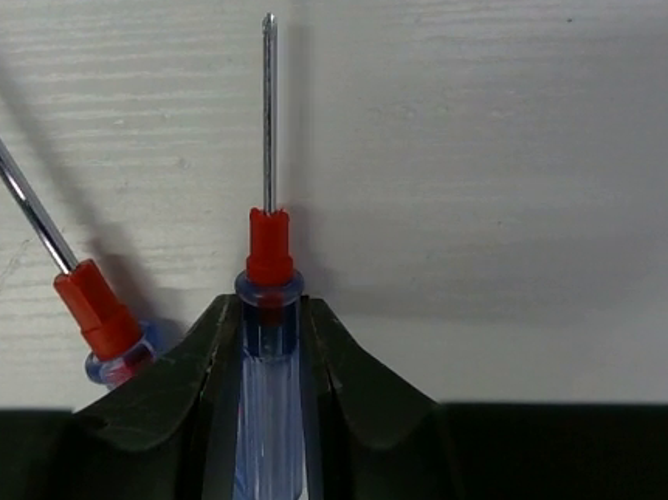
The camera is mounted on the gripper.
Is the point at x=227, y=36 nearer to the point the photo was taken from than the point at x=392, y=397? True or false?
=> false
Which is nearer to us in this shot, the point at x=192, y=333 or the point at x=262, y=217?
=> It's the point at x=192, y=333.
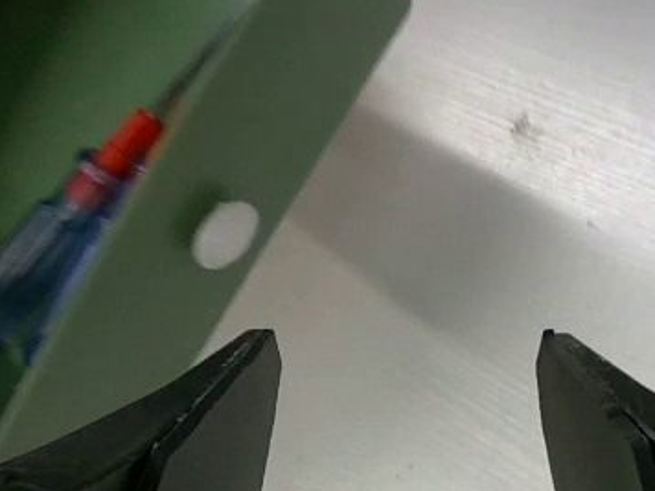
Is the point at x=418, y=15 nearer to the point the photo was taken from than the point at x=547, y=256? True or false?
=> false
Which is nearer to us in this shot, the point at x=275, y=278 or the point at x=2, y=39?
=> It's the point at x=2, y=39.
